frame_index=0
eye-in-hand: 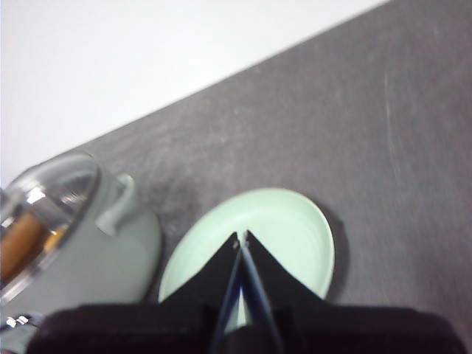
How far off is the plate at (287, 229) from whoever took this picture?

About 37.7 cm

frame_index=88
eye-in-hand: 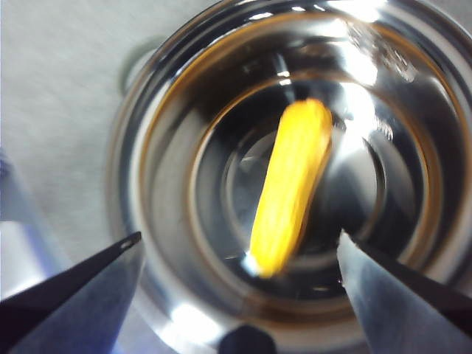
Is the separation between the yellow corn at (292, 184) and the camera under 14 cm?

No

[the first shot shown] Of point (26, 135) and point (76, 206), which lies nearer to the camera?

Point (76, 206)

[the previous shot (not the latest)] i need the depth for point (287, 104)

About 58.7 cm

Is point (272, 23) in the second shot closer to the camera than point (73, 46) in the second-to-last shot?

Yes

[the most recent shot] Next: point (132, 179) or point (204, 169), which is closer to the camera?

Point (132, 179)

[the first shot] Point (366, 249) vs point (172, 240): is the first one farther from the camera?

No

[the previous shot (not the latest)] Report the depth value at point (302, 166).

About 45.1 cm

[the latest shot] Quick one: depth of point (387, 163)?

About 27.5 cm

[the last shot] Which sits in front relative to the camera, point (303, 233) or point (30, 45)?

Point (303, 233)

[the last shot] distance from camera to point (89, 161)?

About 40.2 cm

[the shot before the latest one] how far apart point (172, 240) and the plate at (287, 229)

About 18.1 cm

